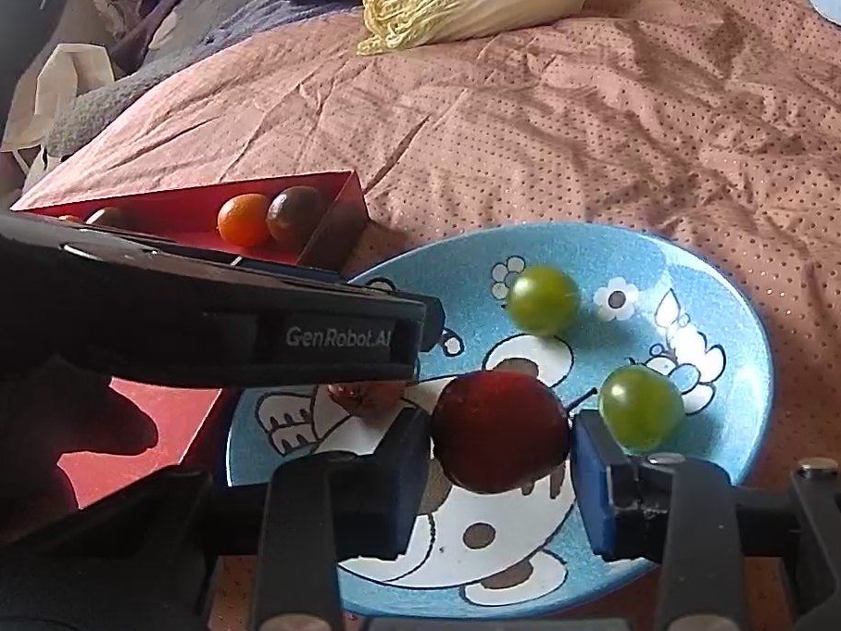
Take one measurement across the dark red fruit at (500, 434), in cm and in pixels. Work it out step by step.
Real size ≈ 2.5 cm
Edges: (490, 370), (510, 489)
Size in the image = √((510 − 490)² + (489 − 370)²) = 121 px
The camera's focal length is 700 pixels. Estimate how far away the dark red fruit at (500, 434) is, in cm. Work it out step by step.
Depth = focal length × real size ÷ size in the image = 700 × 2.5 ÷ 121 = 14.5 cm
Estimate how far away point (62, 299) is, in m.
0.10
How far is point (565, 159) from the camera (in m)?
0.38
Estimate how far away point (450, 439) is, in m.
0.13
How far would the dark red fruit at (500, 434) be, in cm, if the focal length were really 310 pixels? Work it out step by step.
Depth = focal length × real size ÷ size in the image = 310 × 2.5 ÷ 121 = 6.4 cm
